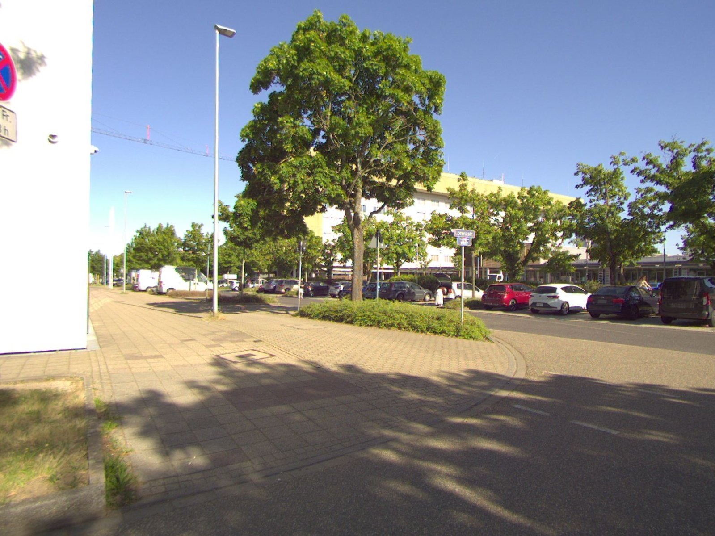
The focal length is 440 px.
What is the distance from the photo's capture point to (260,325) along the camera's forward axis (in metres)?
10.9

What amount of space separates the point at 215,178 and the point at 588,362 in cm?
1172

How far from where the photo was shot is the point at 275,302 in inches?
998

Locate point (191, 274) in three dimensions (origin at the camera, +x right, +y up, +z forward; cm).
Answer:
(-1493, -58, 3894)

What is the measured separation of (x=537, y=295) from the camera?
71.5 feet

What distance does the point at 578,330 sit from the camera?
1273 centimetres

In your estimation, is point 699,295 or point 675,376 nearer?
point 675,376

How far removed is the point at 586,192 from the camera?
102 ft

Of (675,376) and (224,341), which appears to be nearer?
(675,376)

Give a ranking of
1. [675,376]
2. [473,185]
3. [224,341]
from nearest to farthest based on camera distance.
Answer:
[675,376], [224,341], [473,185]

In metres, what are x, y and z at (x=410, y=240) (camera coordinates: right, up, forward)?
(5.43, 2.77, 45.43)

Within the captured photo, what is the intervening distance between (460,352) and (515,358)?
3.33 ft

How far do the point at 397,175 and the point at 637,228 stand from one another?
18.0 meters

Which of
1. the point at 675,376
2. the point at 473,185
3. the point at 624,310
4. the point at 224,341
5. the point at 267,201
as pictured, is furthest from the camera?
the point at 473,185

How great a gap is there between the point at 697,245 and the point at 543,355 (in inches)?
1598

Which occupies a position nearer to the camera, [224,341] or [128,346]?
[128,346]

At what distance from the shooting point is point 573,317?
18338mm

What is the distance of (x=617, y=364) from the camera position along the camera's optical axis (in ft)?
25.7

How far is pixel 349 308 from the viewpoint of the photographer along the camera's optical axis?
1317 centimetres

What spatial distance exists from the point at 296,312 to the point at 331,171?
524 centimetres

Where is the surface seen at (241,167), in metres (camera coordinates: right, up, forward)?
(-4.18, 3.47, 15.69)

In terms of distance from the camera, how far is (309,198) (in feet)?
49.6

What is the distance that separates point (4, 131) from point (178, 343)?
5.86m
